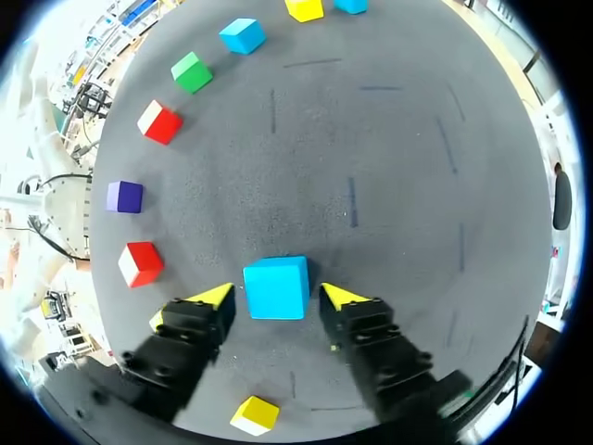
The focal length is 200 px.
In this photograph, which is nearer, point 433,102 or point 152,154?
point 433,102

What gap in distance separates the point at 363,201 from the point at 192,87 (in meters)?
0.187

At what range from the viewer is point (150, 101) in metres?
0.176

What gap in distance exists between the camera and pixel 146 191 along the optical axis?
161 mm

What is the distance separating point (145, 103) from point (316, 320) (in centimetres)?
30.6

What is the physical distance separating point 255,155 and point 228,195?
0.034 m

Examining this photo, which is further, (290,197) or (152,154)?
(152,154)

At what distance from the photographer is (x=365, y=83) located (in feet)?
0.381

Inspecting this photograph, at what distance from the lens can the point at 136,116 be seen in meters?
0.181

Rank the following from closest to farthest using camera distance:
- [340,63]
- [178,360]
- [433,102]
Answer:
[178,360], [433,102], [340,63]

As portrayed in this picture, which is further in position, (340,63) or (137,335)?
(137,335)

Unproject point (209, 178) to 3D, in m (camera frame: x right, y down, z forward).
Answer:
(-0.057, -0.029, 0.141)

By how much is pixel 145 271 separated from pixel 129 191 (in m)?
0.080

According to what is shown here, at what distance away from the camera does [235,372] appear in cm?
12.8

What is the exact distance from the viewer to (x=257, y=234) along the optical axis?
0.129 metres

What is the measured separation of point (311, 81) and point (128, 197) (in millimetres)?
195

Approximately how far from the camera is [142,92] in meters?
0.186

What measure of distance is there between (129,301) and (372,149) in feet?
0.959

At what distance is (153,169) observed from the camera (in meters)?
0.160

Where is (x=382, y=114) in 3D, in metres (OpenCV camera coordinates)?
(0.070, -0.072, 0.113)

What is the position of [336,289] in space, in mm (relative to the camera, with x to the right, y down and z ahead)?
(27, 37, 92)

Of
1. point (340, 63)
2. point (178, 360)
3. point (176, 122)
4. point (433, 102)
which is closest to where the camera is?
point (178, 360)

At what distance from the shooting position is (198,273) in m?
0.139
